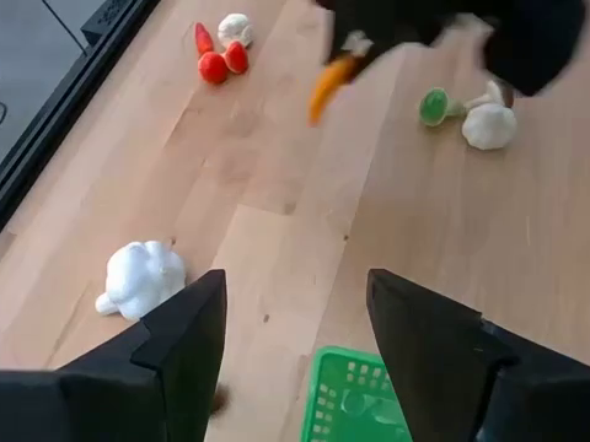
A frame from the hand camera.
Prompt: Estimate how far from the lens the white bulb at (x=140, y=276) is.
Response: Roughly 255 mm

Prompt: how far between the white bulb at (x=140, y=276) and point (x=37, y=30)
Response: Roughly 2453 mm

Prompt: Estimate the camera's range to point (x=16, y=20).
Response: Roughly 2106 mm

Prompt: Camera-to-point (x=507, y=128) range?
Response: Roughly 314 mm

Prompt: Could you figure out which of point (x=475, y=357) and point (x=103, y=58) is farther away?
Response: Point (x=103, y=58)

